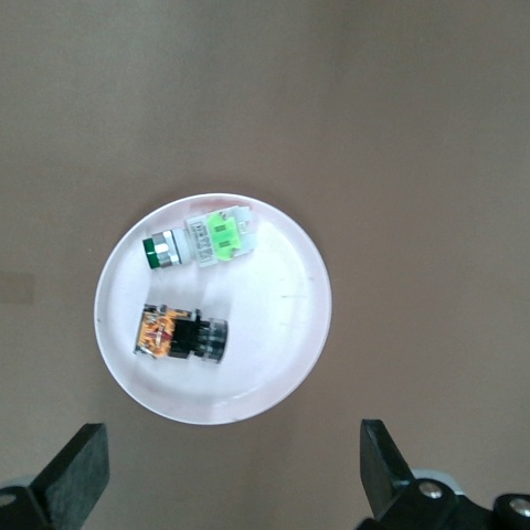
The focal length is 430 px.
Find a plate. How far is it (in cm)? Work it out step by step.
Pixel: (282, 298)
Opposite edges: (94, 309), (331, 309)
Size in the image = 331 - 94 = 237 px
Physical size ≈ 18.6 cm
Depth = focal length × physical size / size in the image = 430 × 18.6 / 237 = 33.7 cm
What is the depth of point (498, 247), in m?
0.41
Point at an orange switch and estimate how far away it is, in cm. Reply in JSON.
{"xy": [183, 334], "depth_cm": 31.6}
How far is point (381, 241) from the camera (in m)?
0.38
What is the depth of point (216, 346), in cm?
32.6
